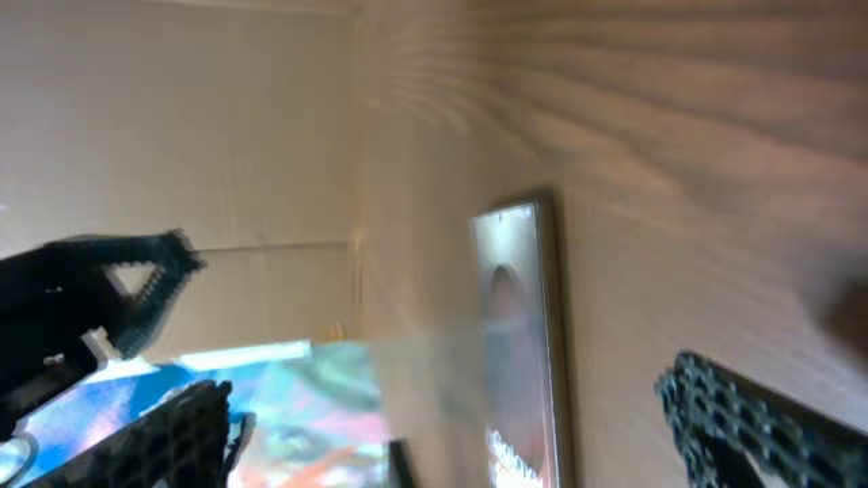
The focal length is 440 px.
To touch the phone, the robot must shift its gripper 45 mm to the right, 96 mm down and 73 mm forward.
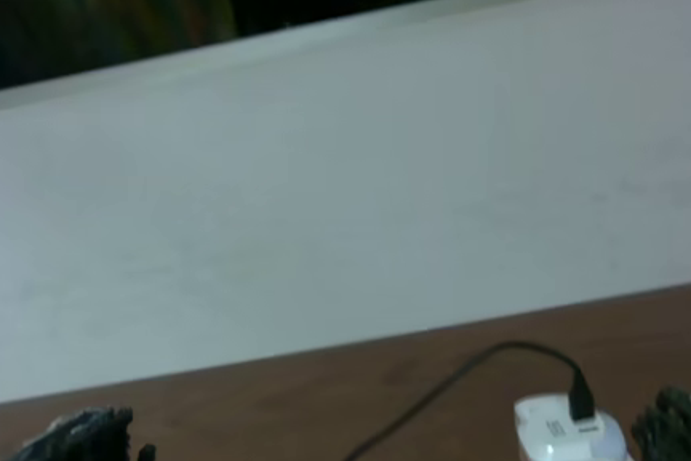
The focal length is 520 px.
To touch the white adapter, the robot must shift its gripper 134 mm to the right, 190 mm down and 190 mm forward.
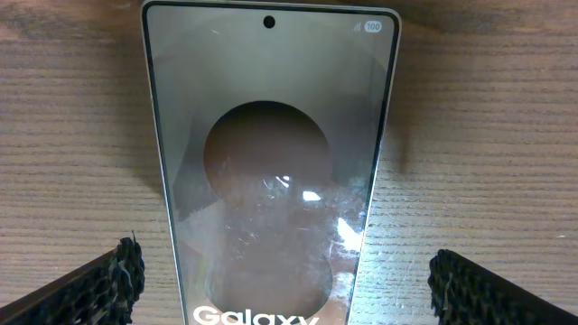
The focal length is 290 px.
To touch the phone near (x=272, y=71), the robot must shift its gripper 5 mm to the left, 58 mm up and 23 mm forward.
